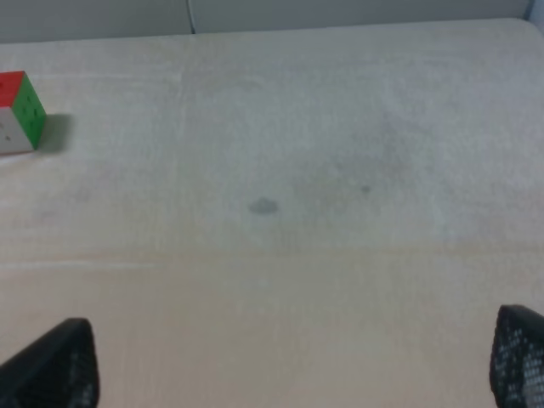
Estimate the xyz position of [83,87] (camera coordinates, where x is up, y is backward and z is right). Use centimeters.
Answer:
(13.4, -59.7, -21.7)

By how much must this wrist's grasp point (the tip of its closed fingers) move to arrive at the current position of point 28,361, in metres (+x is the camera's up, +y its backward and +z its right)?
(0.003, 0.029, -0.045)

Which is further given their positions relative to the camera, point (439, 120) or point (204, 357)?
point (439, 120)

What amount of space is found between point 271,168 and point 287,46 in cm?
21.8

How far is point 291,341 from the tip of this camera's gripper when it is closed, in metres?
0.28

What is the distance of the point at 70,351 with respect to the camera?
107 mm

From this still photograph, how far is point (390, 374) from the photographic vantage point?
0.37m

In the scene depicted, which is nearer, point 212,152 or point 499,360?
point 499,360

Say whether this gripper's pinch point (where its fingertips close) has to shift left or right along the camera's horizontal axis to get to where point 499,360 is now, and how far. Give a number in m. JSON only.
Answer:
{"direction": "right", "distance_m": 0.053}

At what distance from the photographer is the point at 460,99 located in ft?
1.89

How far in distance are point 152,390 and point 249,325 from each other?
8.2 cm

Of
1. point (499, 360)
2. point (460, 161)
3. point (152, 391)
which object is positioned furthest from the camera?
point (460, 161)

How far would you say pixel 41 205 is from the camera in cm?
48.1

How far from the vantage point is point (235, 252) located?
440 mm

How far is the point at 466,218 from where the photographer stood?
462mm

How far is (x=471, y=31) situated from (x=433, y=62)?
0.298 feet

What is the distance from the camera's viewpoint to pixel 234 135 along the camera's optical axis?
54.2 cm

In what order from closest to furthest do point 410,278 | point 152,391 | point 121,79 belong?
point 152,391 → point 410,278 → point 121,79

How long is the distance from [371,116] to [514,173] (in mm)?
153

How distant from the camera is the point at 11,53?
64.4cm

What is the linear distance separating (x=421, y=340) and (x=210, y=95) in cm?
35.1

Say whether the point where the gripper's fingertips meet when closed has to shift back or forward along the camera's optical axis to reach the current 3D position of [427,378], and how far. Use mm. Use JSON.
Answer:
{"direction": "forward", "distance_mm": 245}

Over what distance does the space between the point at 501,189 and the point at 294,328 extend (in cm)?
24.2

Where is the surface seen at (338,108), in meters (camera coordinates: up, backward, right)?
(0.106, -0.570, 0.071)

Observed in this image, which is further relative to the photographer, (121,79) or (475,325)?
(121,79)

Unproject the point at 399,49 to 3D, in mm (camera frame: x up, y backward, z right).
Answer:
(192, -644, 155)

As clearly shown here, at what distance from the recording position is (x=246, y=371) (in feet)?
1.22
